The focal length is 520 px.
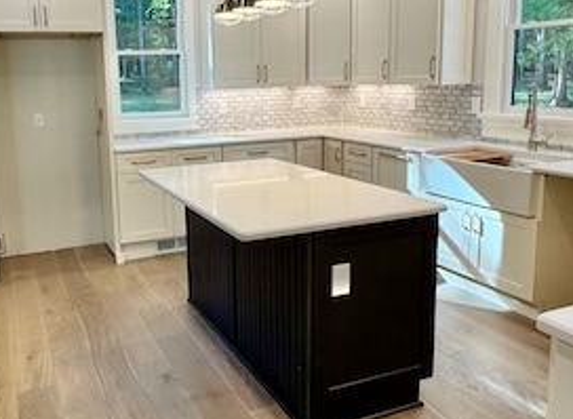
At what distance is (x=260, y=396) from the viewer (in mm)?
2534

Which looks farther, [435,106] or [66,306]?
[435,106]

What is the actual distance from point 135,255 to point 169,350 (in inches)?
61.2

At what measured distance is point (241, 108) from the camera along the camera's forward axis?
192 inches

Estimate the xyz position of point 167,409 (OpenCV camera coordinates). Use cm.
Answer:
(-55, 87, 240)

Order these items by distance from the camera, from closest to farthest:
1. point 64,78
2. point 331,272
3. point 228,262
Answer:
point 331,272
point 228,262
point 64,78

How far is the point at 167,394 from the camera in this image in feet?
8.21

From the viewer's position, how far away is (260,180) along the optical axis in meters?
2.84

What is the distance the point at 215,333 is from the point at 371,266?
125cm

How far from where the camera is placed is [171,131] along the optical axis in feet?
15.1

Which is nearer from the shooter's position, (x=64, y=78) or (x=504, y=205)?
(x=504, y=205)

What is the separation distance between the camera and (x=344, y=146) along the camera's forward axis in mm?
4576

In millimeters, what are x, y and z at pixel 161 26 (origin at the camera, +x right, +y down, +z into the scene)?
(-1130, -1639, 4379)

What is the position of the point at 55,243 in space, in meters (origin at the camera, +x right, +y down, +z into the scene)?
(-2.05, 0.28, 4.41)

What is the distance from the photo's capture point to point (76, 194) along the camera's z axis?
173 inches

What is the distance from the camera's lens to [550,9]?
355 centimetres

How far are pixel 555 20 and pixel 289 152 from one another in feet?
6.98

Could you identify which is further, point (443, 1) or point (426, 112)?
point (426, 112)

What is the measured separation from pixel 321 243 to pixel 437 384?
42.7 inches

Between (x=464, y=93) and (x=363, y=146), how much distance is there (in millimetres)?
834

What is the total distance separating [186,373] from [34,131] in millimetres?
2595

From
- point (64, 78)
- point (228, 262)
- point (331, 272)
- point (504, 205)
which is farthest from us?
point (64, 78)

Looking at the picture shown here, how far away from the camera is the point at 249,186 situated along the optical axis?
266 cm
